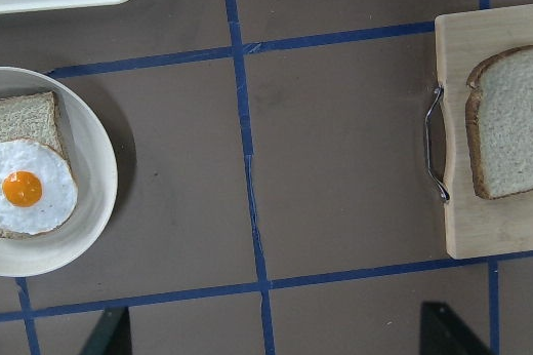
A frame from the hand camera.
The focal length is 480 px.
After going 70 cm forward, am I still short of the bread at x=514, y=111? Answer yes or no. no
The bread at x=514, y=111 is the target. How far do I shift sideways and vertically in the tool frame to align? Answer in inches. right: 9.6, up: 2.2
